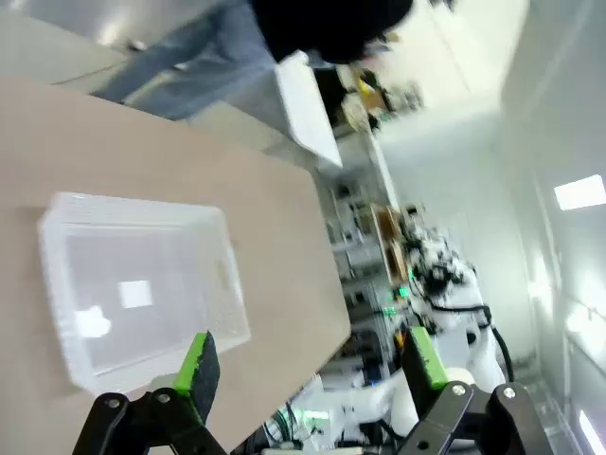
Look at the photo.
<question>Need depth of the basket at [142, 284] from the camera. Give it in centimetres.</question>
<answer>44.2cm.</answer>
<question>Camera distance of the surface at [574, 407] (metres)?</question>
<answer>2.764m.</answer>
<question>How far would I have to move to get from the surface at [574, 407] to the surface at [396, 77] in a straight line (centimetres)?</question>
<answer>473.7cm.</answer>
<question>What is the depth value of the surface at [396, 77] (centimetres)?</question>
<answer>399.9cm.</answer>
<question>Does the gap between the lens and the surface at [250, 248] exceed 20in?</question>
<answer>Yes.</answer>
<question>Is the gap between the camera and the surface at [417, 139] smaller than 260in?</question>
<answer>Yes.</answer>
